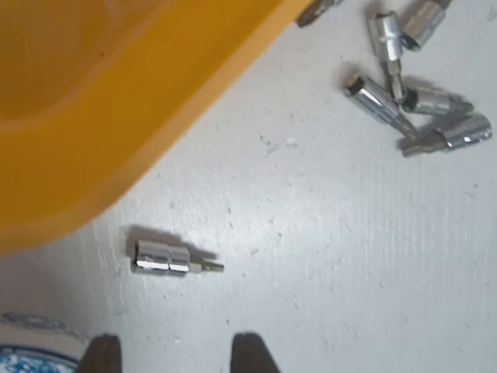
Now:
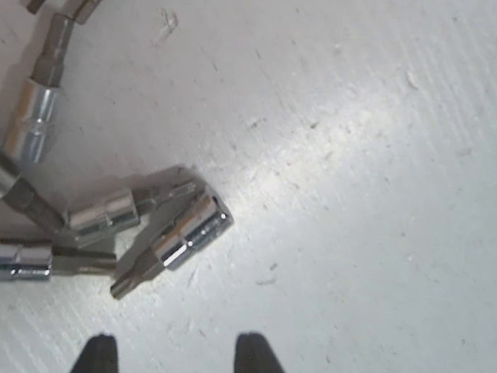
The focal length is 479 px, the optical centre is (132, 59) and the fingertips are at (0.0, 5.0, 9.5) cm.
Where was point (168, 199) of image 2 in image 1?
[458, 110]
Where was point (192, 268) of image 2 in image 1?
[460, 154]
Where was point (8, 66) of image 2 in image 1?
out of view
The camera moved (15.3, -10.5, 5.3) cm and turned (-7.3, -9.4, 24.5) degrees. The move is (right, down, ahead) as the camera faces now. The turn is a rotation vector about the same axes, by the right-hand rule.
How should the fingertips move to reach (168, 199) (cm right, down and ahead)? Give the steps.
In image 1: (458, 110)
Lens distortion: small
Without the rotation = (458, 110) rotated by (7.3, 9.4, -24.5) degrees = (569, -127)
Shift in x = 569 − 168 = 401 px
Pixels from centre = 569 − 132 = 437 px
Depth = (focal length × move right − pixels from centre × move ahead) / shift = (479 × 15.3 − 437 × 5.3) / 401 = (7328.7 − 2316.1) / 401 = 5012.6 / 401 = 12.5 cm
Right of the camera ≈ 0.9 cm
Down from the camera ≈ 3.4 cm
From the fingertips = (right, down, depth) − fingertips = (0.9, 3.4, 12.5) − (0.0, 5.0, 9.5) = (0.9, -1.6, 3.0) cm
Would closing now pinch that exact spot? no
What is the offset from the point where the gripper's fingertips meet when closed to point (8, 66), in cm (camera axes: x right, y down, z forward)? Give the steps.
In image 1: out of view, so can't triangulate
Depth ≈ 12.1 cm
Right of the camera = (x − centre x) × depth / focal length = (8 − 132) × 12.1 / 479 = -3.1 cm
Down from the camera = (y − centre y) × depth / focal length = (66 − 59) × 12.1 / 479 = 0.2 cm
From the fingertips = (right, down, depth) − fingertips = (-3.1, 0.2, 12.1) − (0.0, 5.0, 9.5) = (-3.1, -4.8, 2.6) cm
Would closing now pinch that exact spot? no
